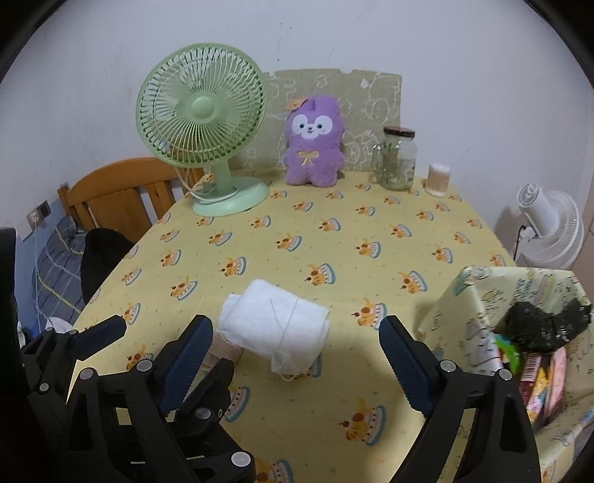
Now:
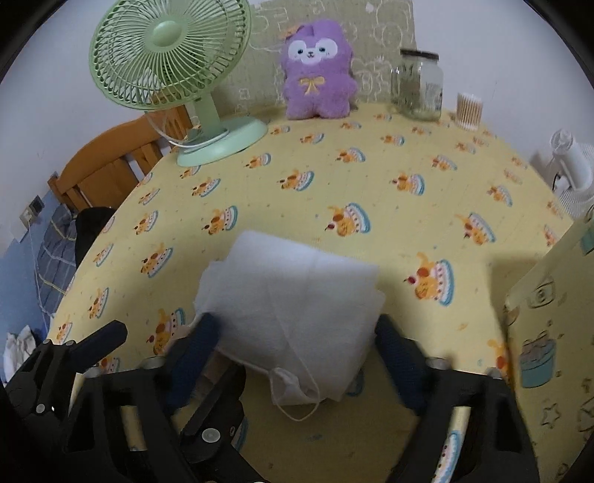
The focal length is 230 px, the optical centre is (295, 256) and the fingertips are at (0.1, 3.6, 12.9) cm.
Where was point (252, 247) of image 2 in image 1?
[258, 289]
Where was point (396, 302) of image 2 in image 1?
[344, 326]
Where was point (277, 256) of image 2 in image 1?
[275, 294]
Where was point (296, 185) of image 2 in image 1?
[288, 246]
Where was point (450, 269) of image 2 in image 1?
[385, 309]
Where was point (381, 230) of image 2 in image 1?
[342, 282]
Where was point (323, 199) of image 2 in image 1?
[306, 259]
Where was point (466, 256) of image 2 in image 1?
[399, 301]
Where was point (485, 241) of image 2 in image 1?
[418, 290]
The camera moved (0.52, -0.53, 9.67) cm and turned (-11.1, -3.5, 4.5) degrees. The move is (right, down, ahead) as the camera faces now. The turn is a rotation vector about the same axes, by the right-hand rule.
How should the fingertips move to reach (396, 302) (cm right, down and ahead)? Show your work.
In image 1: (344, 326)
Lens distortion: too large to triangulate
Depth ≈ 12.9 cm
Right of the camera ≈ 6.2 cm
Down from the camera ≈ 2.9 cm
From the fingertips = (right, down, depth) - fingertips = (6.2, 2.9, 12.9) - (0.1, 3.6, 12.9) = (6.1, -0.7, 0.0) cm
If I closed now, would that point be between the fingertips? no
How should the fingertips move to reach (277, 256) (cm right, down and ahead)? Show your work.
In image 1: (275, 294)
Lens distortion: small
Without the rotation = (275, 294) rotated by (11.1, 3.5, -4.5) degrees = (291, 250)
Parallax in x = 291 - 277 = 14 px
Pixels from centre = 291 - 295 = -4 px
Depth = (focal length * move right - pixels from centre * move ahead) / parallax = (230 * 0.52 - (-4) * 9.67) / 14 = (119.6 - (-38.68)) / 14 = 158.28 / 14 = 11.3 cm
Right of the camera = (x - centre x) * depth / focal length = (277 - 295) * 11.3 / 230 = -0.9 cm
Down from the camera = (y - centre y) * depth / focal length = (256 - 256) * 11.3 / 230 = 0.0 cm
From the fingertips = (right, down, depth) - fingertips = (-0.9, 0.0, 11.3) - (0.1, 3.6, 12.9) = (-1.0, -3.6, -1.6) cm
If I closed now, would that point be between the fingertips? no
